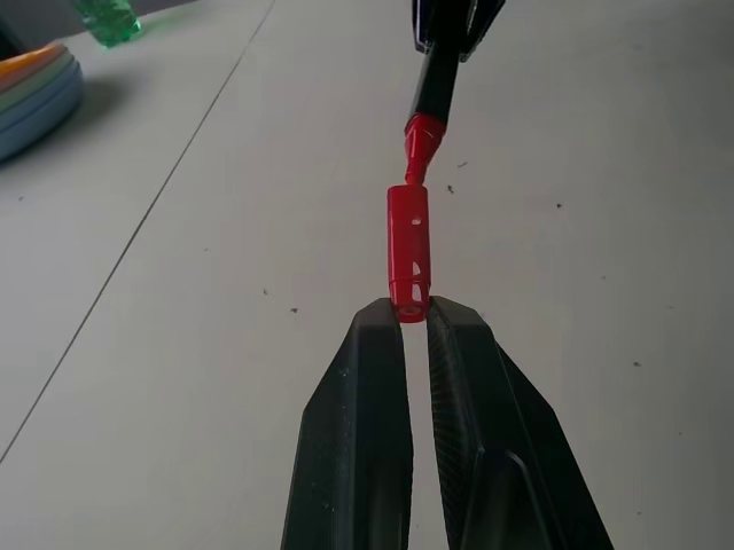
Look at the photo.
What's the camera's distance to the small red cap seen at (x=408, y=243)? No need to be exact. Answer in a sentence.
The small red cap seen at (x=408, y=243) sits about 10 cm away.
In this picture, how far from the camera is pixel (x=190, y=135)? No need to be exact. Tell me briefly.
Approximately 29 cm.
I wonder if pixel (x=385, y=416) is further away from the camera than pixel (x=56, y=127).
No
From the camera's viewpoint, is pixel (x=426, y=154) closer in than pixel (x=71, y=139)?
Yes
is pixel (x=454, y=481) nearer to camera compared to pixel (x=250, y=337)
Yes
